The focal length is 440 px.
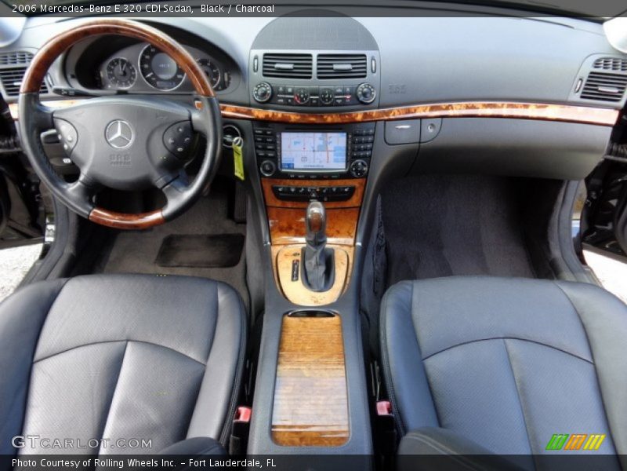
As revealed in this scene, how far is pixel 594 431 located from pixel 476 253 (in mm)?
1184

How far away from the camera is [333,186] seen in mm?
1573

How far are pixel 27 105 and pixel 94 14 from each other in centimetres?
53

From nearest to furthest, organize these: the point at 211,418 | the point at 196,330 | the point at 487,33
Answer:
1. the point at 211,418
2. the point at 196,330
3. the point at 487,33

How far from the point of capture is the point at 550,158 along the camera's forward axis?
1.64 metres

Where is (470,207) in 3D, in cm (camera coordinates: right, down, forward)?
(79, -14, 222)

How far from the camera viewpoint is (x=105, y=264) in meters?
2.08

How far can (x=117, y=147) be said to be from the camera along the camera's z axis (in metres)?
1.22

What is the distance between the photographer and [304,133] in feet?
4.84

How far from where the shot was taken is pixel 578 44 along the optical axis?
144 cm

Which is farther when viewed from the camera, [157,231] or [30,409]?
[157,231]

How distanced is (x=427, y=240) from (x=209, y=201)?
111 centimetres

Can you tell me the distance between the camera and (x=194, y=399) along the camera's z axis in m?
1.08

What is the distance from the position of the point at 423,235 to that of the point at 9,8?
1.85 meters

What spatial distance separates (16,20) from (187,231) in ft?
3.60

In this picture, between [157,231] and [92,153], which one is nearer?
[92,153]

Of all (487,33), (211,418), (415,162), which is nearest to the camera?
(211,418)

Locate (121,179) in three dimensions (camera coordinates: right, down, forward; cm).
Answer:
(-54, -16, 125)

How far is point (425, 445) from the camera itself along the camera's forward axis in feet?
2.28

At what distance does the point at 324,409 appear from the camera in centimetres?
107

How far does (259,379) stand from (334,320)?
0.96ft

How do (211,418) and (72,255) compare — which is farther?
(72,255)

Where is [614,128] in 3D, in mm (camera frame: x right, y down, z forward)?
(1154, -411, 1687)
